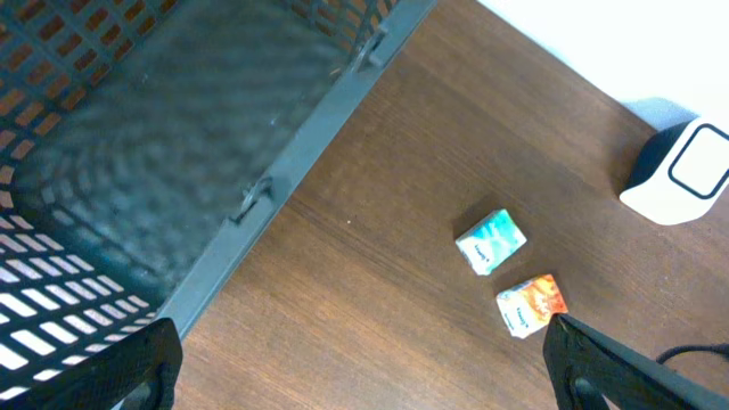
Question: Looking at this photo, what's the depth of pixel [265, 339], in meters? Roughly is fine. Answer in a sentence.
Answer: Measured from the camera, pixel [265, 339] is 0.42m away.

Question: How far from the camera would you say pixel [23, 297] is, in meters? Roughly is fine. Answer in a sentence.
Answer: Pixel [23, 297] is at a depth of 0.27m.

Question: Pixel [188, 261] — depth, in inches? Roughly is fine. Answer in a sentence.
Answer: In camera coordinates, pixel [188, 261] has a depth of 16in.

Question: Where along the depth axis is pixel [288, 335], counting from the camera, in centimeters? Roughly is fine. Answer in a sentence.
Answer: From the lens, pixel [288, 335] is about 43cm away.

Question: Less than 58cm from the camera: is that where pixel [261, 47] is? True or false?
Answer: True

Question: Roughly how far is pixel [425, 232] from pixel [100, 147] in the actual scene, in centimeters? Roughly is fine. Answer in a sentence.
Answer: distance from pixel [425, 232] to pixel [100, 147] is roughly 39cm

